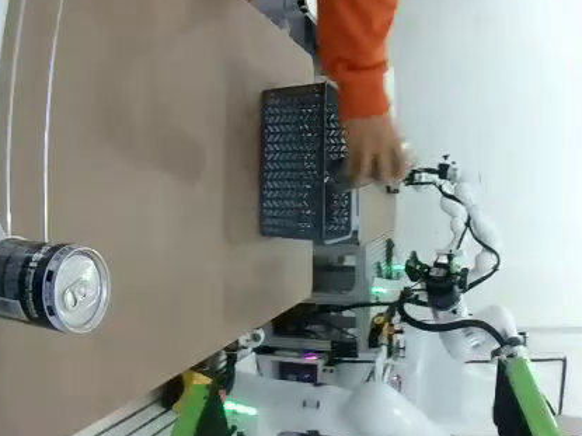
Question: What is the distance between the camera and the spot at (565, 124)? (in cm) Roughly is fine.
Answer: I'd say 372 centimetres.

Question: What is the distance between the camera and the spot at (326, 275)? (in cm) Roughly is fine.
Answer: I'd say 329 centimetres.

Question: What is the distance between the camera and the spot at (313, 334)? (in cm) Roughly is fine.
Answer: I'd say 325 centimetres.

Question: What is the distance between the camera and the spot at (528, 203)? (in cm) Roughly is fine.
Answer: I'd say 389 centimetres.

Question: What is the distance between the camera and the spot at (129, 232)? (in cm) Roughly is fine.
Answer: I'd say 58 centimetres.

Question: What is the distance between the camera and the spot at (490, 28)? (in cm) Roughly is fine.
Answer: I'd say 394 centimetres.

